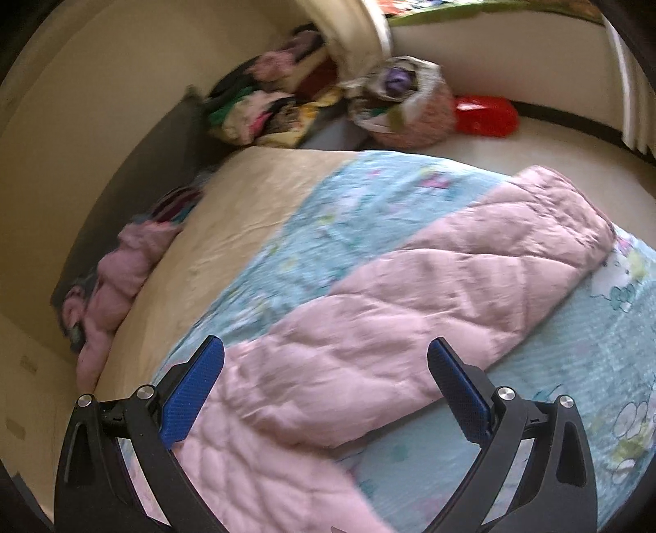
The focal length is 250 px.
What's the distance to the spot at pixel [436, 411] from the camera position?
approximately 17.3cm
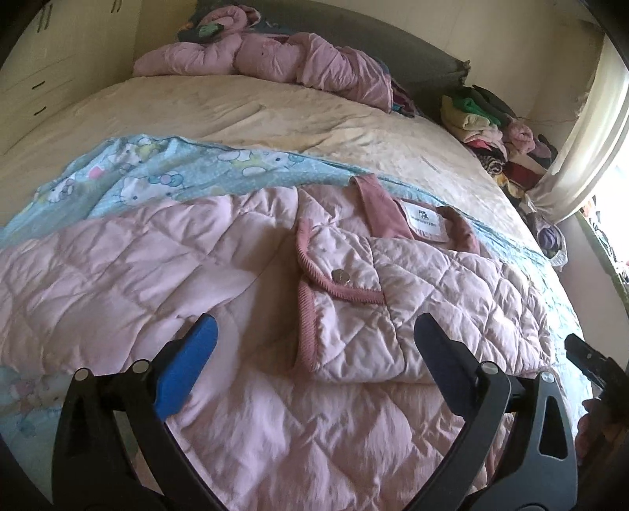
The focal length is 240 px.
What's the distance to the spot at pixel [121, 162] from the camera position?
approximately 30.5cm
